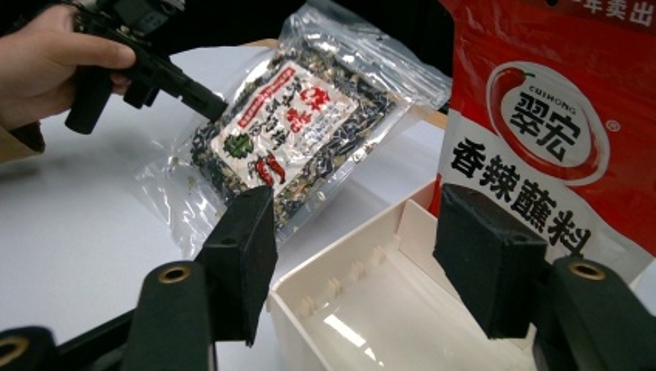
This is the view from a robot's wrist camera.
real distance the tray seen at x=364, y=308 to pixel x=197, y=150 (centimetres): 23.5
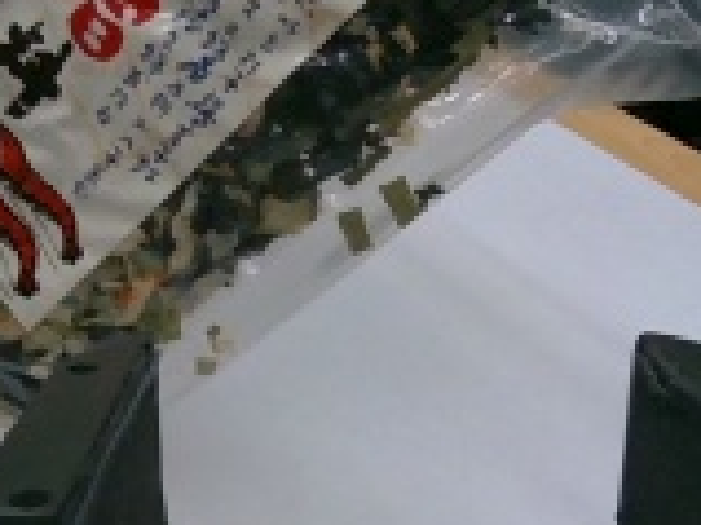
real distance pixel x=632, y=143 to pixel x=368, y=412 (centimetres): 26.2
